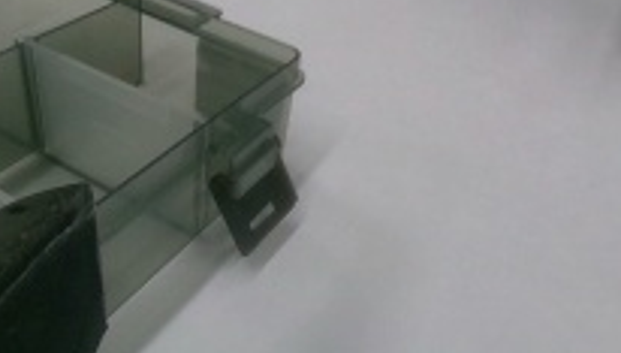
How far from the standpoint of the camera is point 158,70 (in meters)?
0.234

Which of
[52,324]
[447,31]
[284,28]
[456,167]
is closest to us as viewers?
[52,324]

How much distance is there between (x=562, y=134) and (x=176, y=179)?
0.172 meters

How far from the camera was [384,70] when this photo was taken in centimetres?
28.3

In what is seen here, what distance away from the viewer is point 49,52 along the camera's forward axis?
0.596ft

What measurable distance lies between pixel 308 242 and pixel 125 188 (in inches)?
2.74

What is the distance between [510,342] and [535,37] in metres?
0.202

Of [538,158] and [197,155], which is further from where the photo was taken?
[538,158]

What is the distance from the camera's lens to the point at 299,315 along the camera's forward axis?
0.176 m

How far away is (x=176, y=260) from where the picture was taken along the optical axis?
18.4cm

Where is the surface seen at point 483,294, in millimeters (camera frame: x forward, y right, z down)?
(191, 51, 34)

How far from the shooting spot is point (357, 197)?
21.7 cm

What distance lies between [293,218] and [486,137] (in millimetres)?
95

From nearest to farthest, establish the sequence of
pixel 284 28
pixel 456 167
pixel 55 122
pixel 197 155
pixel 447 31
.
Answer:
pixel 197 155 → pixel 55 122 → pixel 456 167 → pixel 284 28 → pixel 447 31

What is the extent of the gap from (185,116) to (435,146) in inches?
4.38

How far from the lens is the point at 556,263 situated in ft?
0.674

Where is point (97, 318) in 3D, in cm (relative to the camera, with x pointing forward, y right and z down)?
(9.4, -3.0, 2.0)

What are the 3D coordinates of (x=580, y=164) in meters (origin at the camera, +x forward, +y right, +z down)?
(0.251, 0.105, -0.005)

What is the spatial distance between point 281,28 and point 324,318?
16.4 cm

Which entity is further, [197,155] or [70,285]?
[197,155]

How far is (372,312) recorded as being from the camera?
18.0 centimetres

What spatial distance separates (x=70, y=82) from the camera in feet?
0.603

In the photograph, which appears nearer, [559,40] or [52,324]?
[52,324]
